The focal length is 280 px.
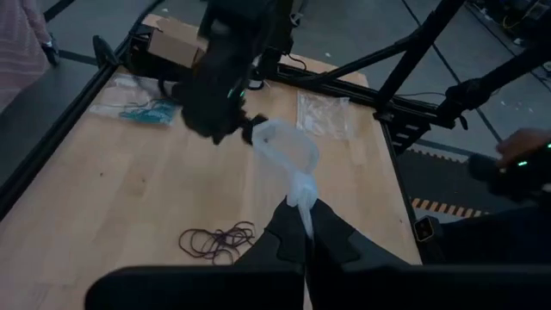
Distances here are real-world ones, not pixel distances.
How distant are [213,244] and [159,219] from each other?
101 millimetres

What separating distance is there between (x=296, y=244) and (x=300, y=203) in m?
0.029

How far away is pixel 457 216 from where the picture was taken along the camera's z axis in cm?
170.5

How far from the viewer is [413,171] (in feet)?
6.029

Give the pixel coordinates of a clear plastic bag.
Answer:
(284, 150)

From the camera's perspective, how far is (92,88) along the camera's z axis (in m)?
0.586

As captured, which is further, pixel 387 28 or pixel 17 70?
pixel 387 28

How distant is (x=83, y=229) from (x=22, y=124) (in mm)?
1248

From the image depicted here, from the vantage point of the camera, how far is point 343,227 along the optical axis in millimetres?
77

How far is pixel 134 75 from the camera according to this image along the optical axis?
0.659 metres

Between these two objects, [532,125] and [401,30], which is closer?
[532,125]

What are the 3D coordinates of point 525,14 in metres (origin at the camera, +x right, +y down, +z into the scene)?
(3.948, -2.277, 4.397)

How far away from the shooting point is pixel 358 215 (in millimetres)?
587

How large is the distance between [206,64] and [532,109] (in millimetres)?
4057

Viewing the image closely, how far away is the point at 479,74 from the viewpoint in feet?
10.884

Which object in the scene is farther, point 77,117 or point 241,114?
point 77,117

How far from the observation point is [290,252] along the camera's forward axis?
6.3 centimetres

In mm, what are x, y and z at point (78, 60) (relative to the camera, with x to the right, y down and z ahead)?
(-1181, -575, 1639)
